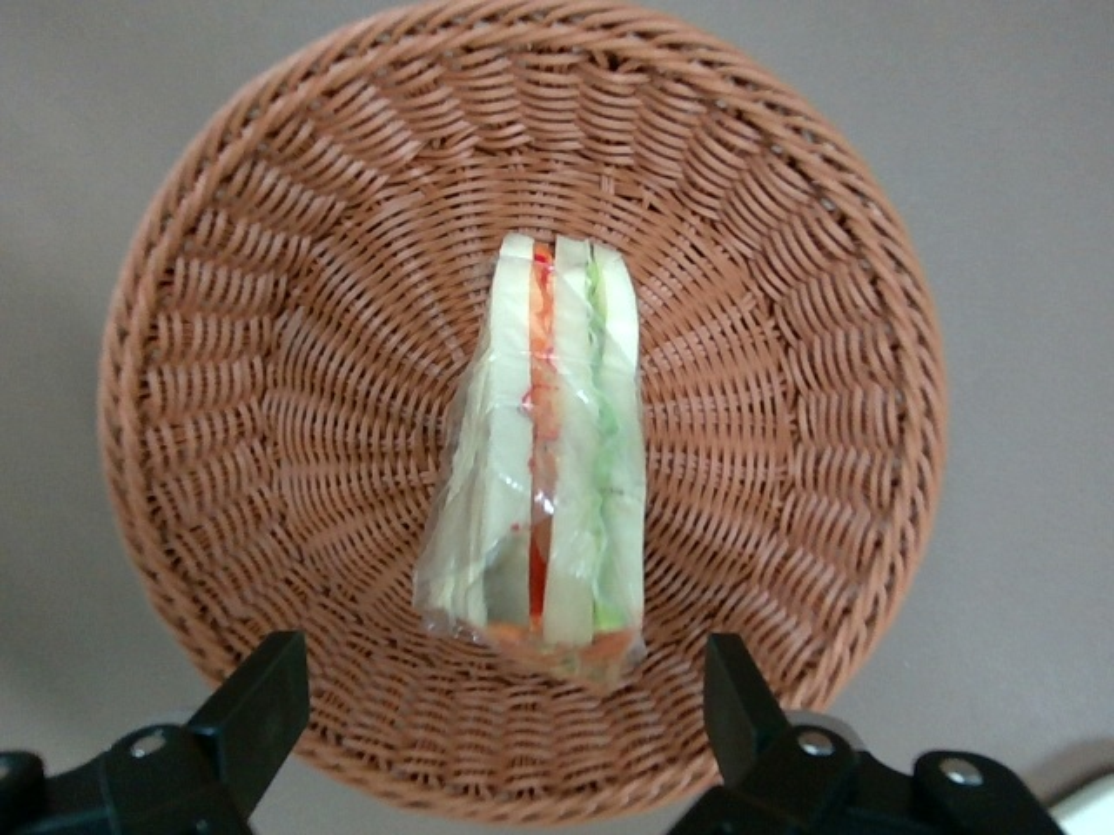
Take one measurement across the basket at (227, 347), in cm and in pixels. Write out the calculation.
Actual span ≈ 29.0 cm
Edges: (100, 412), (944, 412)
Apparent span = 944 - 100 = 844 px
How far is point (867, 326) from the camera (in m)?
0.231
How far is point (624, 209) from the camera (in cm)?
25.9
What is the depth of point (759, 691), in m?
0.121
